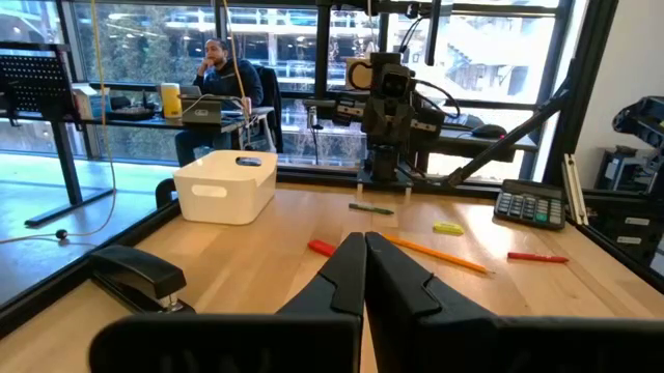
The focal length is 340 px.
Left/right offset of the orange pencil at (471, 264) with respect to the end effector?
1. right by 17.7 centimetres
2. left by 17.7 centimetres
1
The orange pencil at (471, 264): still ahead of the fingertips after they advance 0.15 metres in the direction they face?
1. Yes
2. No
1
